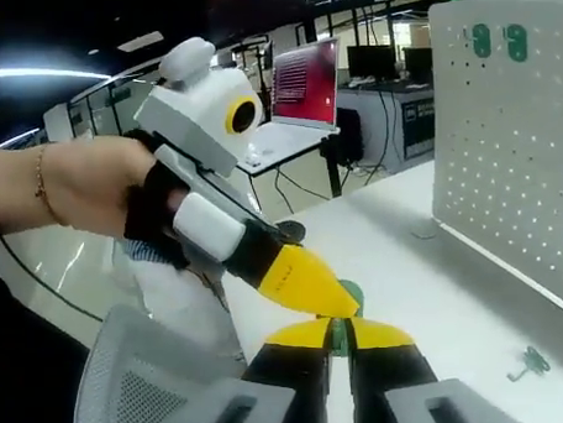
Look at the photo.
* **farther from camera (the point at (388, 220) vs the point at (191, 58)):** The point at (388, 220)
* **distance camera to the point at (340, 231):** 47 centimetres
* **front-most of the point at (511, 277), the point at (436, 140):** The point at (511, 277)
* **true distance the point at (340, 231) to the point at (372, 34):** 491 centimetres
